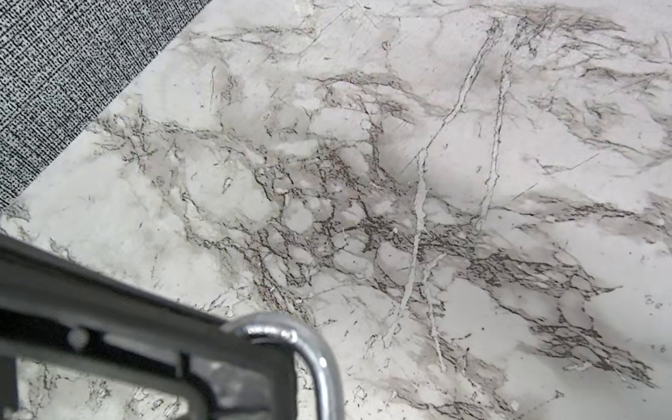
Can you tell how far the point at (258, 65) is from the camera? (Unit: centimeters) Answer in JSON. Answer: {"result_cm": 48.2}
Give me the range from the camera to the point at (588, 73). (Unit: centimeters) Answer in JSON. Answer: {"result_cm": 36.6}
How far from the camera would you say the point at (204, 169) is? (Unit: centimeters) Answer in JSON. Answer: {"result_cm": 42.0}
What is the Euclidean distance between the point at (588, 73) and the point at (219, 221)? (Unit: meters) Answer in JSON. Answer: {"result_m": 0.323}
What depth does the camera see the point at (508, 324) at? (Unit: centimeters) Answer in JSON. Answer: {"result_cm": 27.4}
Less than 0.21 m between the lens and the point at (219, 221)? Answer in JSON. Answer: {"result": false}
